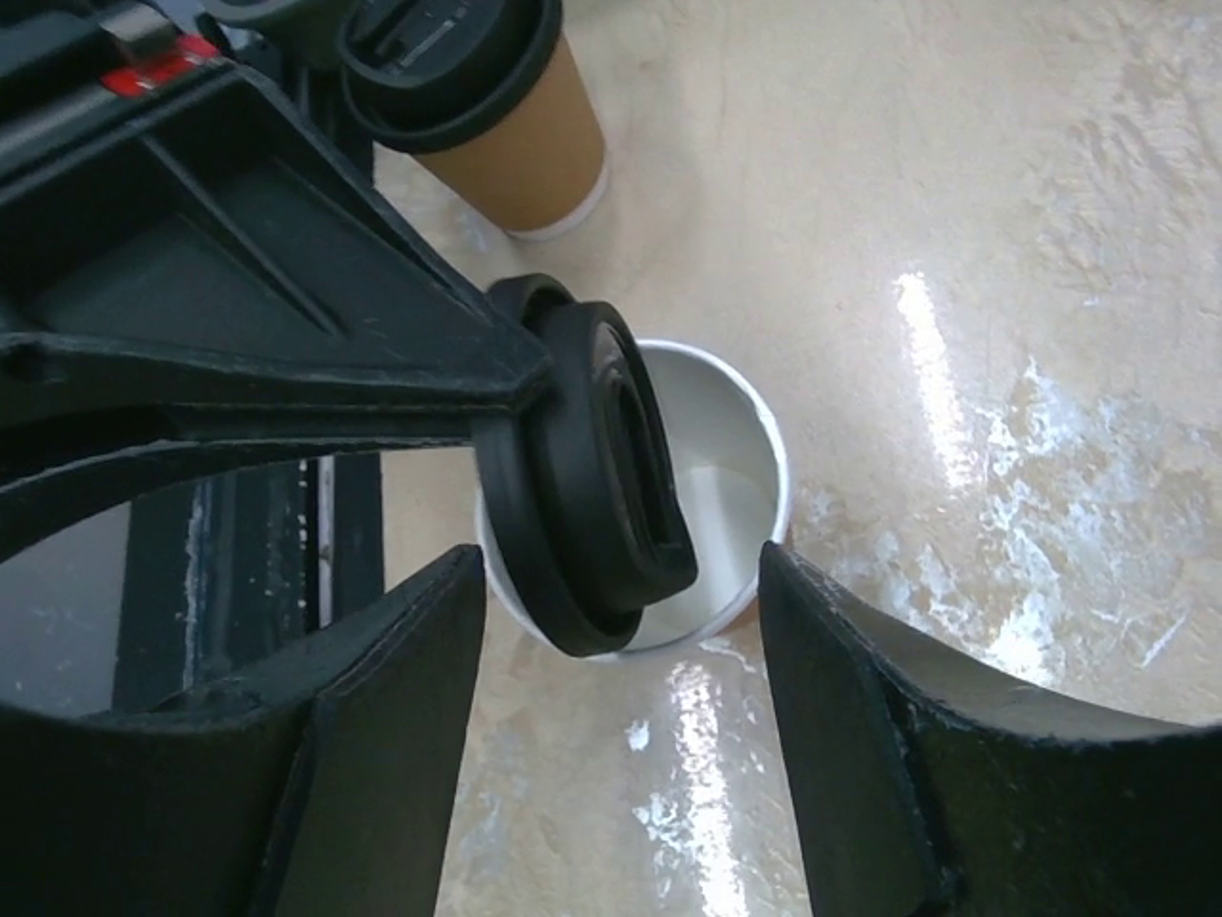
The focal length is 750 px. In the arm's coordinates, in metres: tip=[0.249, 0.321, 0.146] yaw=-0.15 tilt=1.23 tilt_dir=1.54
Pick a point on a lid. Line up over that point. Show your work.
Lid: pixel (592, 478)
Spot straight below the gripper: (618, 560)
Gap right in the picture ~ -0.001 m
Gap up in the picture ~ 0.013 m
Picture right, in the arm's axes = (cos(yaw), sin(yaw)) = (cos(-0.15), sin(-0.15)) = (0.989, -0.149)
Picture up, in the arm's axes = (-sin(yaw), cos(yaw)) = (0.149, 0.989)
Move = gap right * picture right + gap up * picture up = -0.001 * (0.989, -0.149) + 0.013 * (0.149, 0.989) = (0.001, 0.013) m
New position = tip + move = (0.249, 0.321) + (0.001, 0.013) = (0.250, 0.334) m
Length of the move = sqrt(0.001**2 + 0.013**2) = 0.013 m
Already lined up (within 0.02 m)? 0.013 < 0.02, so yes
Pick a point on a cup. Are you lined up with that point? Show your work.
Cup: pixel (736, 497)
Spot straight below the gripper: (618, 560)
Gap right in the picture ~ -0.002 m
Gap up in the picture ~ 0.050 m
Picture right, in the arm's axes = (cos(yaw), sin(yaw)) = (cos(-0.15), sin(-0.15)) = (0.989, -0.149)
Picture up, in the arm's axes = (-sin(yaw), cos(yaw)) = (0.149, 0.989)
Move = gap right * picture right + gap up * picture up = -0.002 * (0.989, -0.149) + 0.050 * (0.149, 0.989) = (0.005, 0.050) m
New position = tip + move = (0.249, 0.321) + (0.005, 0.050) = (0.254, 0.371) m
Length of the move = sqrt(0.005**2 + 0.050**2) = 0.050 m
Lined up (within 0.02 m)? 0.050 >= 0.02, so no
